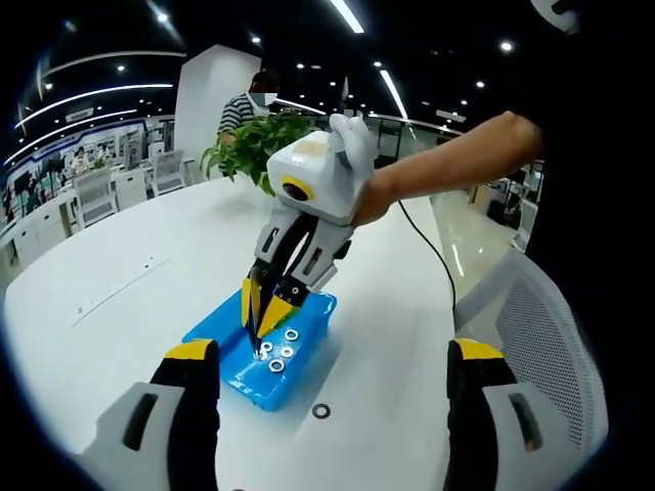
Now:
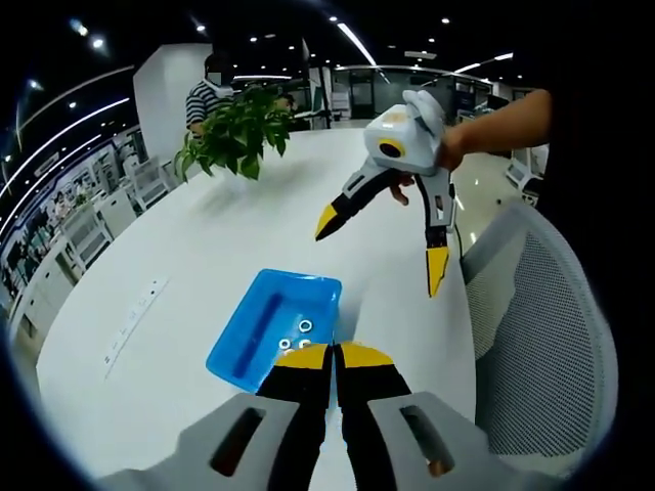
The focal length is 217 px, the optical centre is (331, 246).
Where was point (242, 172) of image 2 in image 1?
[262, 185]
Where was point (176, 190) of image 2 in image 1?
[191, 188]
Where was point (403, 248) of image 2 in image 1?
[400, 286]
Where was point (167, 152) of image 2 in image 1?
[192, 151]
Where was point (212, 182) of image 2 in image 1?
[230, 189]
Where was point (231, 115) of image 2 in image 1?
[266, 129]
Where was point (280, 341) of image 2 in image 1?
[263, 343]
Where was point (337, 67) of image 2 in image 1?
[370, 113]
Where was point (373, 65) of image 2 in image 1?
[404, 119]
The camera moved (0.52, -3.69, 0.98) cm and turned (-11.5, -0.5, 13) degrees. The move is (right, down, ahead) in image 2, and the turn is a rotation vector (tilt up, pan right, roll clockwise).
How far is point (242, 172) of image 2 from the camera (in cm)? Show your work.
Match in image 1: (262, 185)
Lens distortion: too large to triangulate
Depth ~ 56.7 cm
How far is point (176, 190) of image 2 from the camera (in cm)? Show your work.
Match in image 1: (191, 188)
Lens distortion: too large to triangulate
Depth ~ 86.5 cm
